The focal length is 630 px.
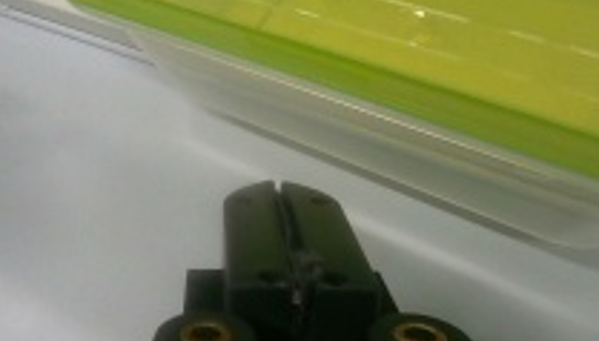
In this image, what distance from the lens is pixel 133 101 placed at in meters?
0.201

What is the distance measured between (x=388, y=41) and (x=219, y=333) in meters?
0.129

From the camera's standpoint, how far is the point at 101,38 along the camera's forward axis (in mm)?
214

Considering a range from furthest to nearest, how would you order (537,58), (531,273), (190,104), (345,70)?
(190,104), (537,58), (531,273), (345,70)

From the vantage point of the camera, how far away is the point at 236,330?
0.072m

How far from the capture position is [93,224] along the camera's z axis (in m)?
0.179

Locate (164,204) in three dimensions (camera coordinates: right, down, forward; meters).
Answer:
(-0.040, 0.010, 0.179)

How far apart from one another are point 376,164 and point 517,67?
0.044 metres

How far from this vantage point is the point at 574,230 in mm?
157

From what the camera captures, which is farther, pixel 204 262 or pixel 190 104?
pixel 190 104

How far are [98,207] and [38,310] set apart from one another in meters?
0.035

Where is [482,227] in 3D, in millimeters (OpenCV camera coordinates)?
(45, 15, 162)

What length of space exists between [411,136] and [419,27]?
0.116 ft

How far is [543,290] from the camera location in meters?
0.152

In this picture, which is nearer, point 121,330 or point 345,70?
point 345,70

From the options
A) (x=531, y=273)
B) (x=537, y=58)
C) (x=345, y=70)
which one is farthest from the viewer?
(x=537, y=58)

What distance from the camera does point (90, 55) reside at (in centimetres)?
21.6

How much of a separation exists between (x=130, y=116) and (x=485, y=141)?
0.125 metres

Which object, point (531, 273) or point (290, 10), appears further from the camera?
point (290, 10)

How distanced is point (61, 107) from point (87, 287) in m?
0.070

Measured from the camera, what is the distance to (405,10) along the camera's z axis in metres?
0.189

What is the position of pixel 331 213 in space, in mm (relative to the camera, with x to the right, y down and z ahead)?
(4, 7, 97)

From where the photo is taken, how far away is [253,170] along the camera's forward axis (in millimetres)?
181
